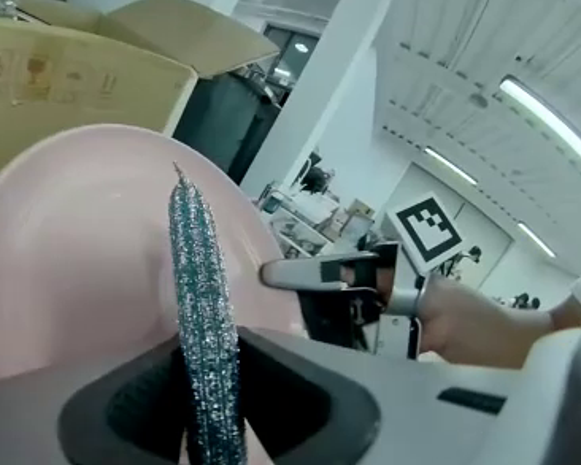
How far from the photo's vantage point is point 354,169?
5.368 metres

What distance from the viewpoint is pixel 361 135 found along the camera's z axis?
4.767 metres

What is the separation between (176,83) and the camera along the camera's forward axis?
379mm

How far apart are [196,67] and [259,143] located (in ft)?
3.761

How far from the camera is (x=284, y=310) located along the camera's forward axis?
0.238m

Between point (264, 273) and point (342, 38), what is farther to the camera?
point (342, 38)

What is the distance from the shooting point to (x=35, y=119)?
0.199 metres

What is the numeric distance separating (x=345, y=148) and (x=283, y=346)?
5.247m

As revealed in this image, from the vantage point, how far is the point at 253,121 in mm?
1406

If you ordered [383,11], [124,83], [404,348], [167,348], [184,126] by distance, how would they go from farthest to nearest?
[383,11] > [184,126] > [124,83] > [404,348] > [167,348]

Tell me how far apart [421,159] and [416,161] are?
10.5 centimetres

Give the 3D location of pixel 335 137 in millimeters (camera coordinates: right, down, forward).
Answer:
(943, -1815, 4610)

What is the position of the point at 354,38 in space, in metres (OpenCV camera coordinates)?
(0.452, -1.089, 1.193)

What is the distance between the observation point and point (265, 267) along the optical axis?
24.1 cm

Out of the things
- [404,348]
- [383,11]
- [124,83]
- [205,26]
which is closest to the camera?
[404,348]

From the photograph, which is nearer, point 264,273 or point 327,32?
point 264,273

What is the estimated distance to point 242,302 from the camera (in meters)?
0.220

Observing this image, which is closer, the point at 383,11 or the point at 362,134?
the point at 383,11

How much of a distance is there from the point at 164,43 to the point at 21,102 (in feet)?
1.304

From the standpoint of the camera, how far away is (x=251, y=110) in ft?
3.927

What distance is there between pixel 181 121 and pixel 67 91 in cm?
70.4

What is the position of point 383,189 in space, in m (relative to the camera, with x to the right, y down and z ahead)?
(2.063, -0.899, 5.397)

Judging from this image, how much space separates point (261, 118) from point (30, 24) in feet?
4.490
